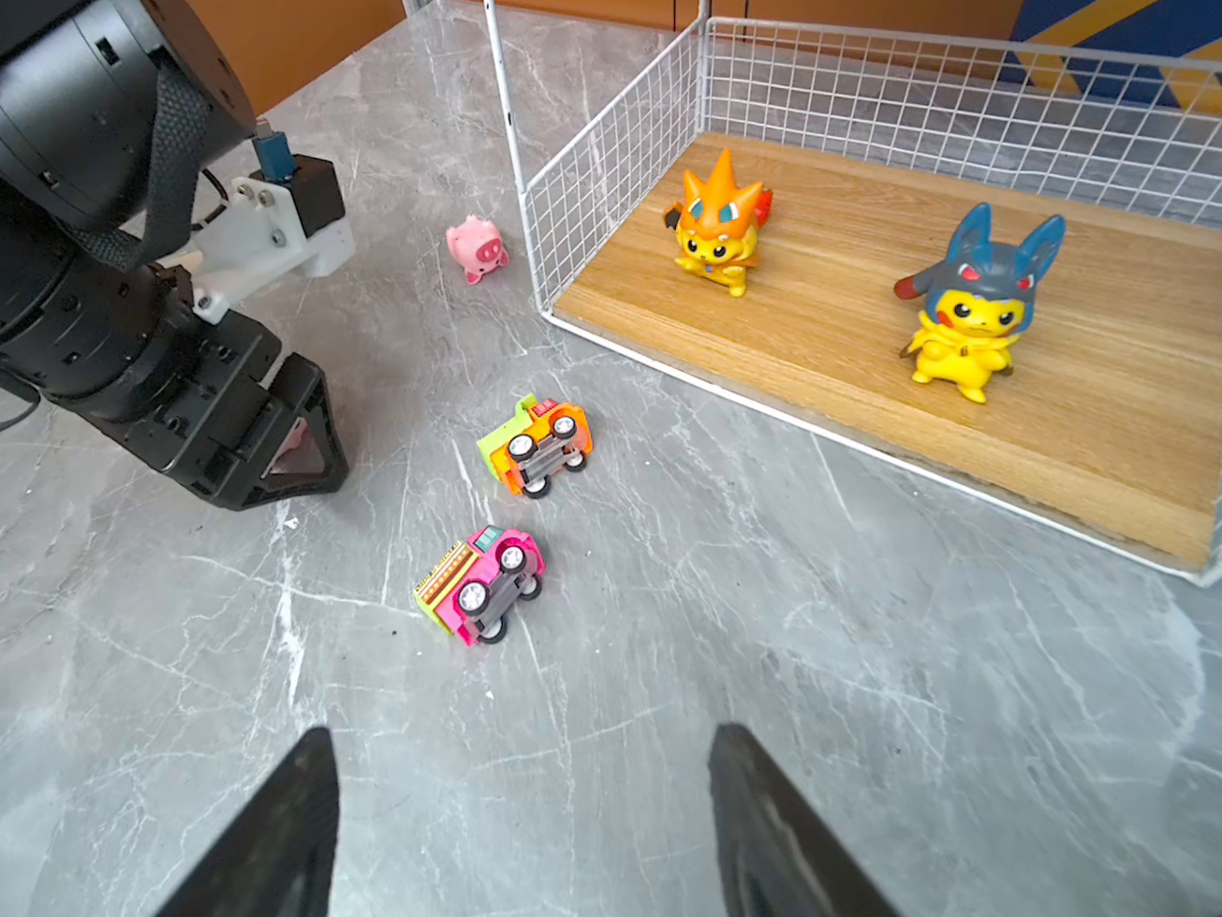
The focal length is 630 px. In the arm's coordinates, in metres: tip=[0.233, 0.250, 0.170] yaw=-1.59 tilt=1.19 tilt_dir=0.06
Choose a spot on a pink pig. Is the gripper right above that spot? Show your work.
Pink pig: at (473, 240)
Where the gripper would land: (609, 879)
Gap right in the picture ~ -0.053 m
Gap up in the picture ~ 0.301 m
Picture right, in the arm's axes = (cos(yaw), sin(yaw)) = (cos(-1.59), sin(-1.59)) = (-0.019, -1.000)
Picture up, in the arm's axes = (-sin(yaw), cos(yaw)) = (1.000, -0.019)
Move = gap right * picture right + gap up * picture up = -0.053 * (-0.019, -1.000) + 0.301 * (1.000, -0.019) = (0.302, 0.047) m
Goal = tip + move = (0.233, 0.250) + (0.302, 0.047) = (0.535, 0.297) m
Distance to move = sqrt(0.302**2 + 0.047**2) = 0.306 m
Lined up (within 0.02 m)? 0.306 >= 0.02, so no
